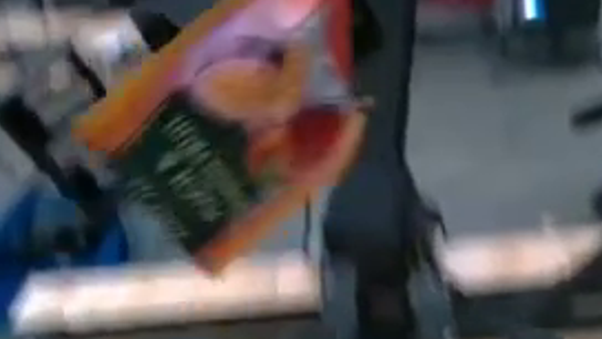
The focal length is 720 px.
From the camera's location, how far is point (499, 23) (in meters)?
4.20

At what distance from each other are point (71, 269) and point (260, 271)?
1588 millimetres

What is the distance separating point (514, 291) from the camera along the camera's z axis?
0.69m

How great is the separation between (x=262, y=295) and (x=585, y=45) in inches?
146.40

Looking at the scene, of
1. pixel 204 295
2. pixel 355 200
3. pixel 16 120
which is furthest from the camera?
pixel 204 295

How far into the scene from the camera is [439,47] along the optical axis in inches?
177.33

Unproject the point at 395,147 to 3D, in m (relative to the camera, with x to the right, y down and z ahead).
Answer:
(0.080, -0.018, 0.601)

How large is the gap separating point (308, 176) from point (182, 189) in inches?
1.22

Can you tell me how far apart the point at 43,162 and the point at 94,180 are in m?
0.02

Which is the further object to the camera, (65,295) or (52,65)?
(65,295)

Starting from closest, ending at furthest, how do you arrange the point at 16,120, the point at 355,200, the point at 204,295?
the point at 16,120 < the point at 355,200 < the point at 204,295

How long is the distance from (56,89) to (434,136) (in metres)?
3.10

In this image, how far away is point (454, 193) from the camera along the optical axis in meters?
2.73

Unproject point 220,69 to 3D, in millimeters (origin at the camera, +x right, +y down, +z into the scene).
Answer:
(-18, -22, 168)

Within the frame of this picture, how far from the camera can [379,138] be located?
0.60 meters

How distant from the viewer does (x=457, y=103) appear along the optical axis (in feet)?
11.82

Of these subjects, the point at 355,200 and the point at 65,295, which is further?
the point at 65,295

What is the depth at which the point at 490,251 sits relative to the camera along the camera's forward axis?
0.79 metres

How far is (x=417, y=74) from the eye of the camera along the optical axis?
409.6 centimetres

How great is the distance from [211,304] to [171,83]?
611 mm

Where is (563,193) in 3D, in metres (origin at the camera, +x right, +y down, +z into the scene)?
(0.988, 0.091, 2.625)

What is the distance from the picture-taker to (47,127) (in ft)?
0.86
